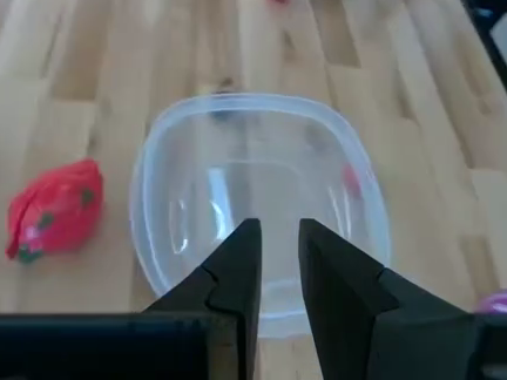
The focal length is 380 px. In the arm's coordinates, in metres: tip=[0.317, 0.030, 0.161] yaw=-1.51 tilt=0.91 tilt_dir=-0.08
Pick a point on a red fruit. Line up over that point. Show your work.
Red fruit: at (54, 210)
Spot straight below the gripper: (223, 335)
Gap right in the picture: about -0.110 m
Gap up in the picture: about 0.060 m
Picture right, in the arm's axes = (cos(yaw), sin(yaw)) = (cos(-1.51), sin(-1.51)) = (0.061, -0.998)
Picture up, in the arm's axes = (-sin(yaw), cos(yaw)) = (0.998, 0.061)
Move = gap right * picture right + gap up * picture up = -0.110 * (0.061, -0.998) + 0.060 * (0.998, 0.061) = (0.053, 0.113) m
New position = tip + move = (0.317, 0.030) + (0.053, 0.113) = (0.370, 0.143) m
Length of the move = sqrt(0.053^2 + 0.113^2) = 0.125 m
Lined up before the move (within 0.02 m)? 0.125 >= 0.02, so no
